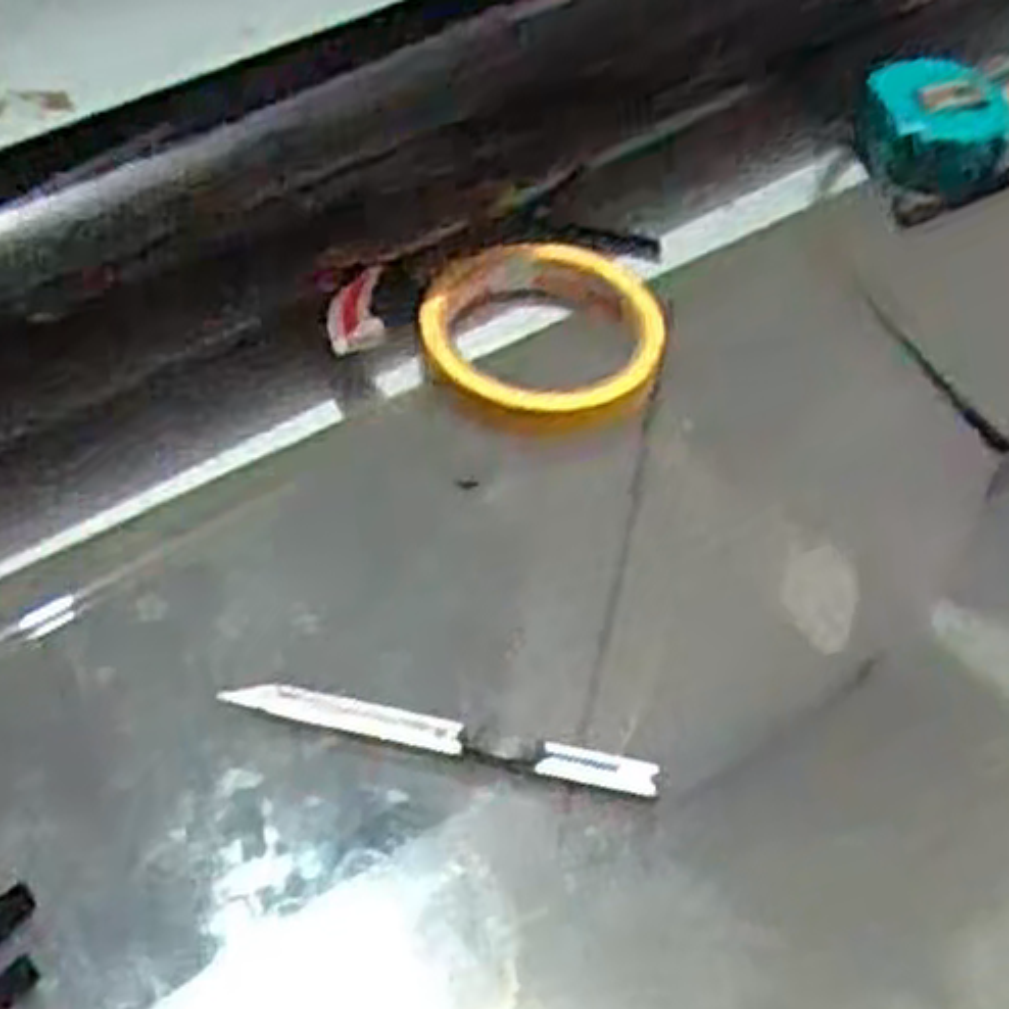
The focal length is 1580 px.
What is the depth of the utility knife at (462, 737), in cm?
50.4
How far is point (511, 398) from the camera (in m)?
0.601
